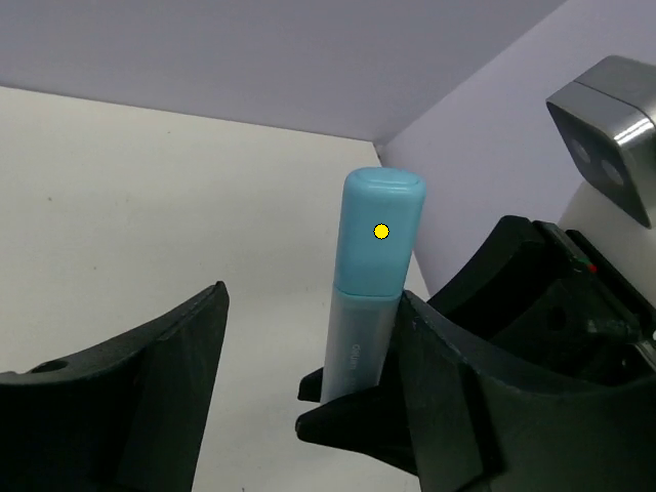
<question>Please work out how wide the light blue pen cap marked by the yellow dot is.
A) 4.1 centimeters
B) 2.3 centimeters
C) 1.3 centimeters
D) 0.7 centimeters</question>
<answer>B) 2.3 centimeters</answer>
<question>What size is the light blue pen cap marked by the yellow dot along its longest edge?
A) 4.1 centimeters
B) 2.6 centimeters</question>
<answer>A) 4.1 centimeters</answer>
